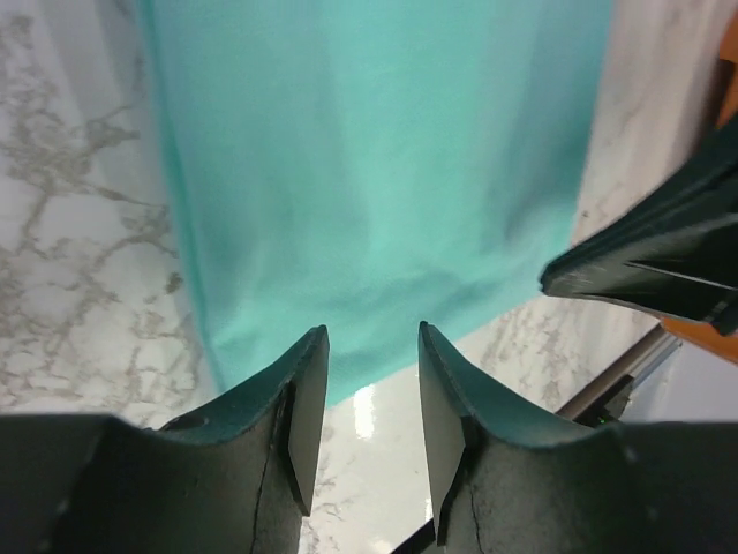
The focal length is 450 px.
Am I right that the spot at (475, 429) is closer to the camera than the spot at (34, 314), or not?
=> yes
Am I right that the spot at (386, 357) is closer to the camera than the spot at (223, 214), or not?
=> no
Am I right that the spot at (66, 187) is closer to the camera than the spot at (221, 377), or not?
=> yes
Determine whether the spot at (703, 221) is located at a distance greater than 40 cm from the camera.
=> no
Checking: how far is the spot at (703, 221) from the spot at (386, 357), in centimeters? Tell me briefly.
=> 14.5 cm or so.
